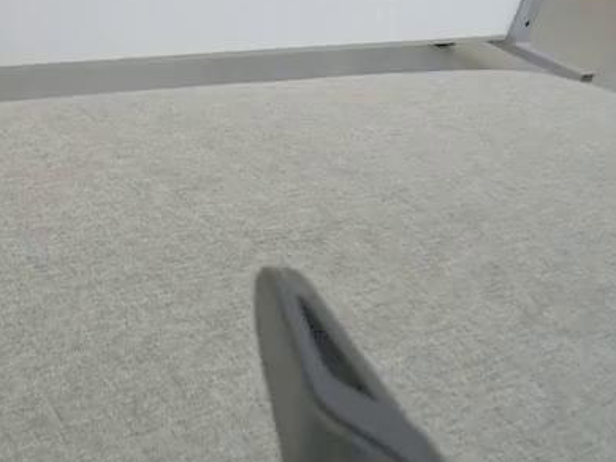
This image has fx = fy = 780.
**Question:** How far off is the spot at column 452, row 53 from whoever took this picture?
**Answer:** 1668 millimeters

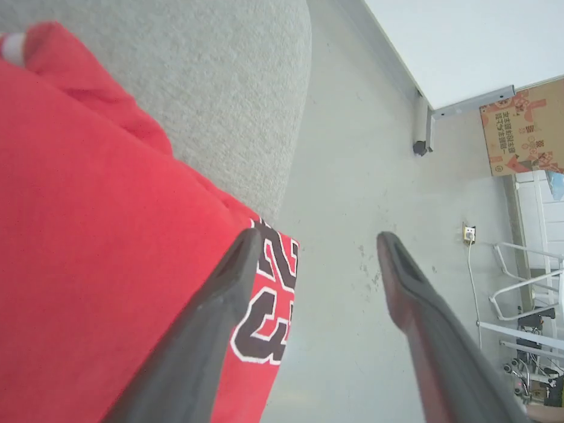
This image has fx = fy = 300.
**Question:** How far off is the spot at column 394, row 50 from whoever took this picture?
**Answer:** 1006 millimeters

